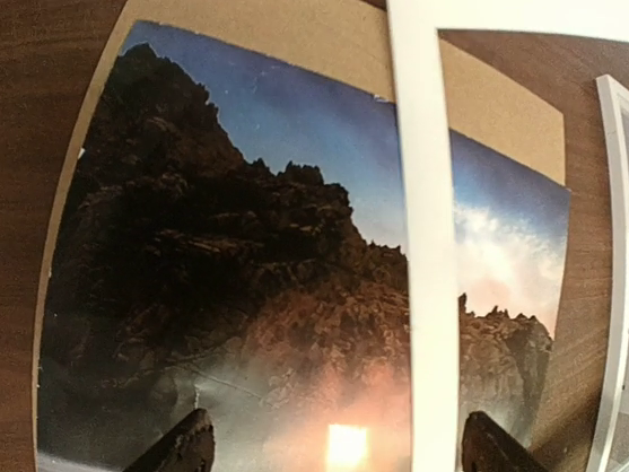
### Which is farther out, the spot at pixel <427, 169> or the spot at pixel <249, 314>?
spot at pixel <427, 169>

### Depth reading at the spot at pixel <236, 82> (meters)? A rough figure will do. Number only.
0.16

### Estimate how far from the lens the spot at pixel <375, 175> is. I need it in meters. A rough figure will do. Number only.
0.18

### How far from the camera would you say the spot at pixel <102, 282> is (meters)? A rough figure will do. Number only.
0.14

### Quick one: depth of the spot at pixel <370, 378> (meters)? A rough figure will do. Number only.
0.18

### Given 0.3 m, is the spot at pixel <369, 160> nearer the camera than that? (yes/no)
yes

